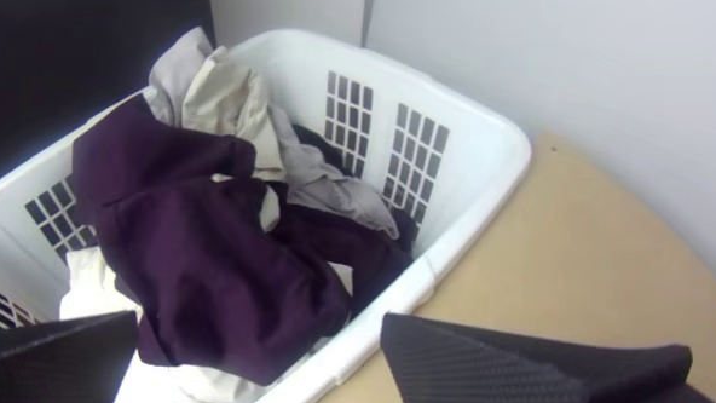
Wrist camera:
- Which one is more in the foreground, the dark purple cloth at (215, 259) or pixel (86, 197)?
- The dark purple cloth at (215, 259) is the nearer one.
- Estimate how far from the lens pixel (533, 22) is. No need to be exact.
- 515 millimeters or so.
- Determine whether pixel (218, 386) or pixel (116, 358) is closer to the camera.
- Pixel (116, 358), it seems.
